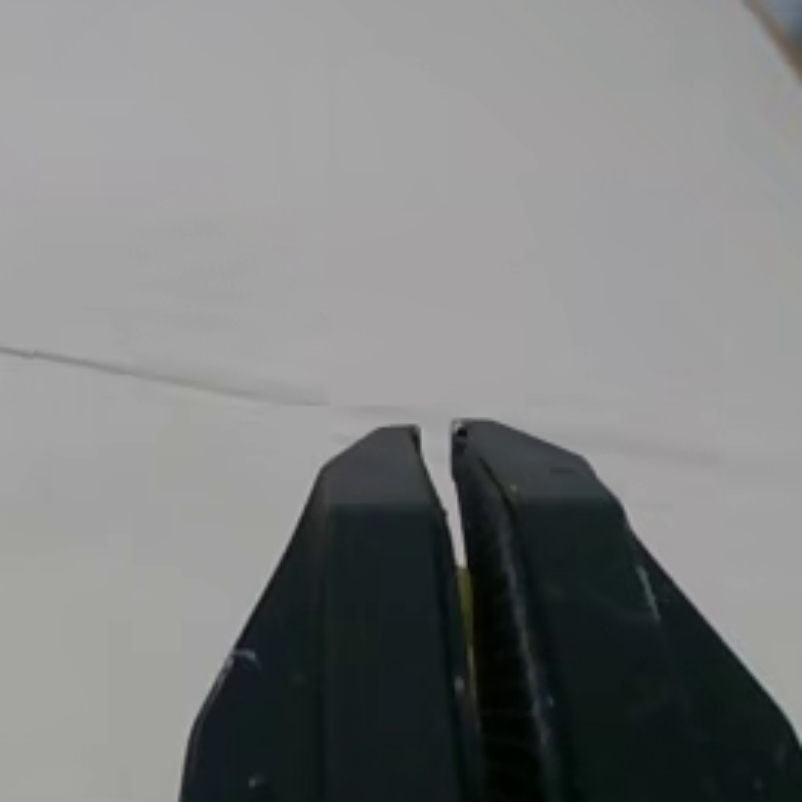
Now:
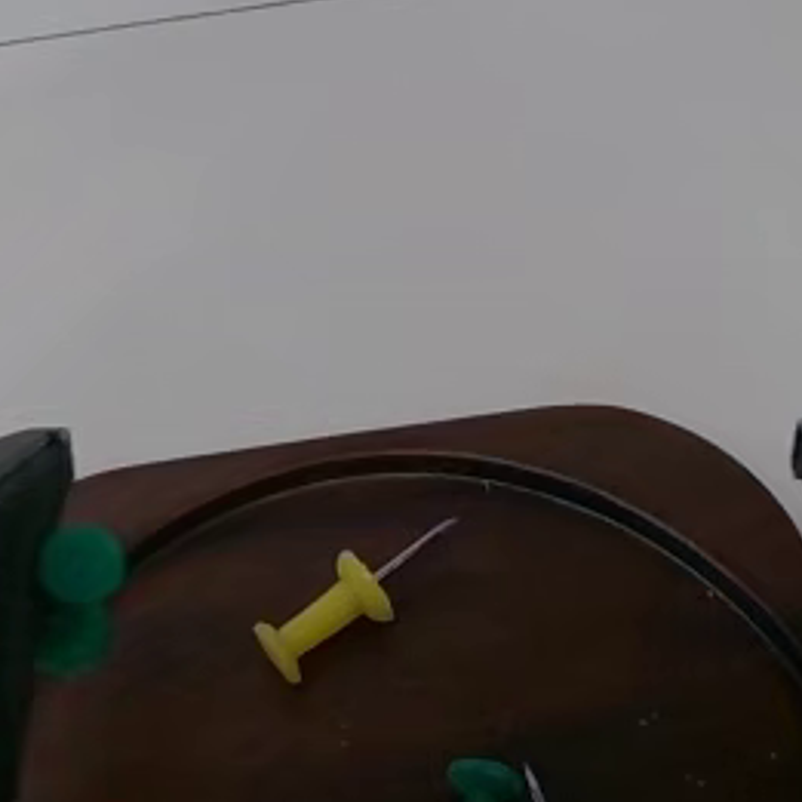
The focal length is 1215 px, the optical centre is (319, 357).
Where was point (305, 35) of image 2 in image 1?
[541, 398]
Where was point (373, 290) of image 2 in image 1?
hidden
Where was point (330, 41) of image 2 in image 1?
[560, 409]
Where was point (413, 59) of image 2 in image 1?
[623, 443]
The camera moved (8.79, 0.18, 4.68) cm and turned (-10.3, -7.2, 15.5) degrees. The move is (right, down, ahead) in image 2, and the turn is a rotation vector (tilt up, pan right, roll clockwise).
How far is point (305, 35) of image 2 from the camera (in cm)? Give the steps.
Same point in image 1: (541, 398)
Lens distortion: small
Corrected for the turn = (541, 398) rotated by (10.3, 7.2, -15.5) degrees = (679, 93)
Disparity in x = 679 − 305 = 374 px
Pixels from centre = 679 − 319 = 360 px
Depth = (focal length × move right − pixels from centre × move ahead) / disparity = (1215 × 8.79 − 360 × 4.68) / 374 = (10679.85 − 1684.8) / 374 = 8995.05 / 374 = 24.1 cm
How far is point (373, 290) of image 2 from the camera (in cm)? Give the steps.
Same point in image 1: hidden, so can't triangulate
Estimated depth ≈ 19.5 cm
